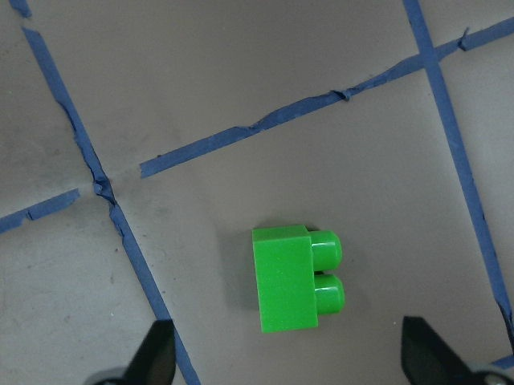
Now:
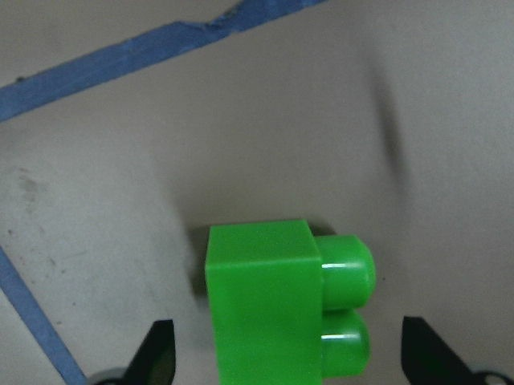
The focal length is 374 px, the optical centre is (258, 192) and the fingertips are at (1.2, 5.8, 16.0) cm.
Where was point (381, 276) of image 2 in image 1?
[350, 258]
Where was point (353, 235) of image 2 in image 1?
[330, 230]
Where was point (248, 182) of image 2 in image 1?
[272, 204]
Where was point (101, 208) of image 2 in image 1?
[194, 221]
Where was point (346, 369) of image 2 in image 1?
[331, 308]
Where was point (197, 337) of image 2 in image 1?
[243, 299]
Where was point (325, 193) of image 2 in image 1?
[313, 209]
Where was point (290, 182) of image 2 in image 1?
[294, 203]
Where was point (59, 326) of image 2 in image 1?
[164, 294]
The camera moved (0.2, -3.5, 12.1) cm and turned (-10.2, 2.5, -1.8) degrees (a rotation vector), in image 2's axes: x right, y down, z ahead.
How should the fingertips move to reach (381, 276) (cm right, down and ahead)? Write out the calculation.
Same point in image 1: (350, 258)
Lens distortion: small
Without the rotation = (350, 258) rotated by (10.2, -2.5, 1.8) degrees = (331, 193)
Disparity in y = 193 - 276 = -83 px
Pixels from centre = 193 - 192 = 1 px
Depth = (focal length * move down - pixels from centre * move ahead) / disparity = (374 * (-3.5) - 1 * 12.1) / (-83) = (-1309 - 12.1) / (-83) = -1321.1 / (-83) = 15.9 cm
Right of the camera = (x - centre x) * depth / focal length = (381 - 258) * 15.9 / 374 = 5.2 cm
Down from the camera = (y - centre y) * depth / focal length = (276 - 192) * 15.9 / 374 = 3.6 cm
From the fingertips = (right, down, depth) - fingertips = (5.2, 3.6, 15.9) - (1.2, 5.8, 16.0) = (4.0, -2.2, -0.1) cm
Between the fingers? no
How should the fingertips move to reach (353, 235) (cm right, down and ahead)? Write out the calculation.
Same point in image 1: (330, 230)
Lens distortion: small
Without the rotation = (330, 230) rotated by (10.2, -2.5, 1.8) degrees = (313, 165)
Disparity in y = 165 - 235 = -70 px
Pixels from centre = 165 - 192 = -27 px
Depth = (focal length * move down - pixels from centre * move ahead) / disparity = (374 * (-3.5) - (-27) * 12.1) / (-70) = (-1309 - (-326.7)) / (-70) = -982.3 / (-70) = 14.0 cm
Right of the camera = (x - centre x) * depth / focal length = (353 - 258) * 14.0 / 374 = 3.6 cm
Down from the camera = (y - centre y) * depth / focal length = (235 - 192) * 14.0 / 374 = 1.6 cm
From the fingertips = (right, down, depth) - fingertips = (3.6, 1.6, 14.0) - (1.2, 5.8, 16.0) = (2.4, -4.2, -2.0) cm
Between the fingers? no
